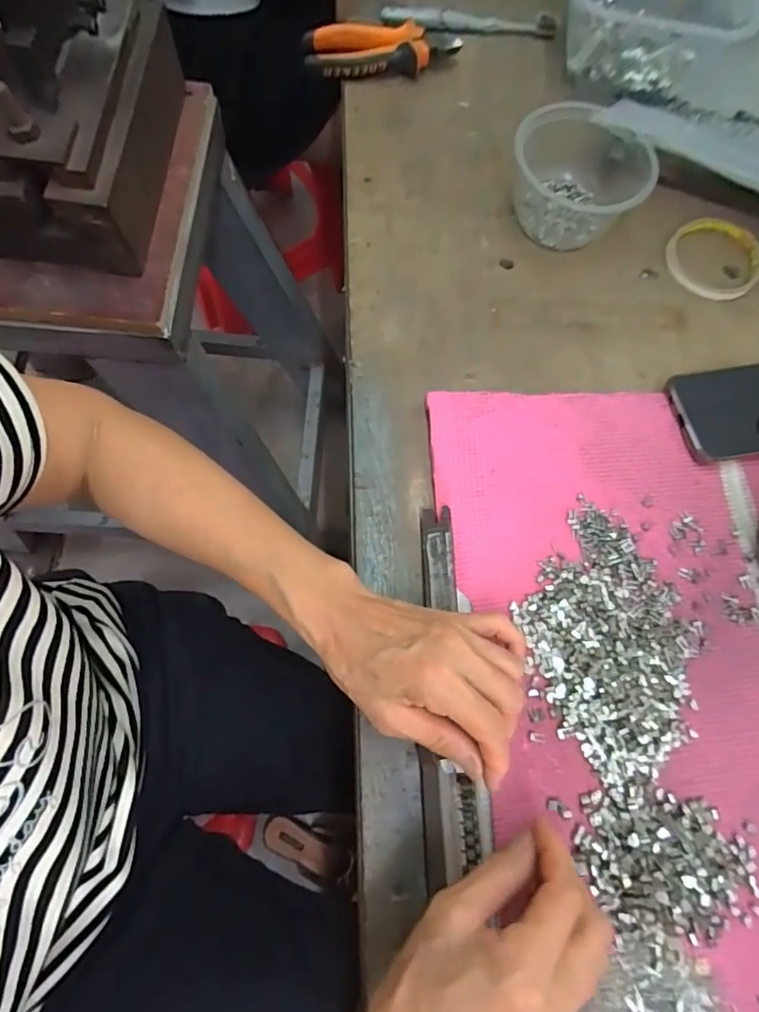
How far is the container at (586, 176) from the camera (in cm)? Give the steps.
Opposite edges: (575, 101), (575, 250)
True span across the line of sight ~ 12.9 cm
Span in the image = 250 - 101 = 149 px
Focal length ~ 530 px
Distance from the camera = focal length * true span / span in the image = 530 * 12.9 / 149 = 45.9 cm
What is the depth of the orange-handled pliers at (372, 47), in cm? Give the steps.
Opposite edges: (303, 50), (461, 48)
True span across the line of sight ~ 15.3 cm
Span in the image = sqrt((461 - 303)**2 + (50 - 48)**2) = 158 px
Distance from the camera = focal length * true span / span in the image = 530 * 15.3 / 158 = 51.3 cm
